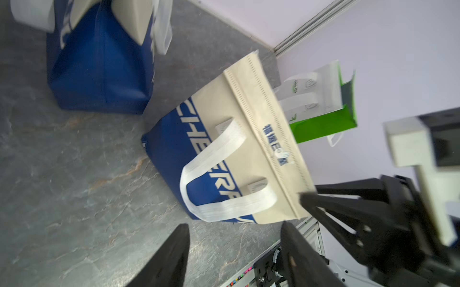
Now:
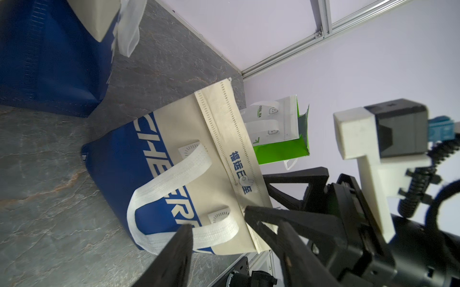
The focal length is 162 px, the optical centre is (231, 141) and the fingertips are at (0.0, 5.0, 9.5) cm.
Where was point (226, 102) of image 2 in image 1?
[254, 76]
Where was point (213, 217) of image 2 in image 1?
[252, 187]
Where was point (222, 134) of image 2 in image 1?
[254, 108]
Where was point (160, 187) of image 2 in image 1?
[203, 163]
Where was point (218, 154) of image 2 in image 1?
[251, 128]
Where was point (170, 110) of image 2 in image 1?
[205, 92]
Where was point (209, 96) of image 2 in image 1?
[237, 72]
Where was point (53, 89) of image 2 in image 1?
[116, 94]
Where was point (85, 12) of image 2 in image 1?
[129, 22]
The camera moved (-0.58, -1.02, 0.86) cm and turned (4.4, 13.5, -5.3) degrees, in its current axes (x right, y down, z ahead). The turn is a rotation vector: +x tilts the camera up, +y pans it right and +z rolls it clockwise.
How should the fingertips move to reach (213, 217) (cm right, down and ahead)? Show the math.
Same point in image 1: (252, 187)
Lens distortion: small, but non-square pixels can throw off triangulation
Depth by eye ≈ 17.2 cm
Right of the camera ≈ -2.0 cm
Down from the camera ≈ 7.6 cm
Offset = (right, down, depth) − fingertips = (-2.0, 7.6, 17.2) − (0.0, 5.0, 9.5) = (-2.0, 2.6, 7.7) cm
Between the fingers? no
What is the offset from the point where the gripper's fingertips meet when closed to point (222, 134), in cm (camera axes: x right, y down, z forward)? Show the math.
Same point in image 1: (254, 108)
Lens distortion: small, but non-square pixels can throw off triangulation
Depth by eye ≈ 15.0 cm
Right of the camera = (x − centre x) × depth ÷ focal length = (222 − 231) × 15.0 ÷ 162 = -0.8 cm
Down from the camera = (y − centre y) × depth ÷ focal length = (134 − 141) × 15.0 ÷ 162 = -0.6 cm
Offset = (right, down, depth) − fingertips = (-0.8, -0.6, 15.0) − (0.0, 5.0, 9.5) = (-0.8, -5.6, 5.5) cm
Between the fingers? no
